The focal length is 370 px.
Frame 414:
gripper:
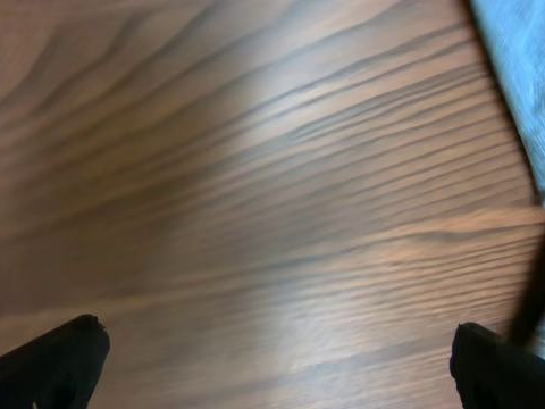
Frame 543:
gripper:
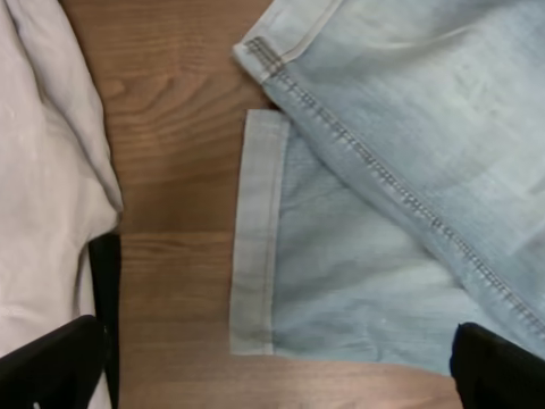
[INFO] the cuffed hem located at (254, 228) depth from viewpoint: 30 centimetres
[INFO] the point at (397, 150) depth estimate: 29 centimetres
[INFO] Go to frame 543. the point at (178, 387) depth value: 32 centimetres
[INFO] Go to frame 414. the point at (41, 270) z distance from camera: 18 centimetres
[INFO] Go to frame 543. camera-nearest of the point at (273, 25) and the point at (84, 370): the point at (84, 370)
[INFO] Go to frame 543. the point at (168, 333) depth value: 32 centimetres
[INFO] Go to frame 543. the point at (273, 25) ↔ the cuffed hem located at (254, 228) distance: 16 centimetres
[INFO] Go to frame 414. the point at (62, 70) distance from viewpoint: 16 centimetres
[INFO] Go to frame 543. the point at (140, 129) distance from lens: 29 centimetres
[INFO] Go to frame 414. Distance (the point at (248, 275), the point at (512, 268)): 15 centimetres
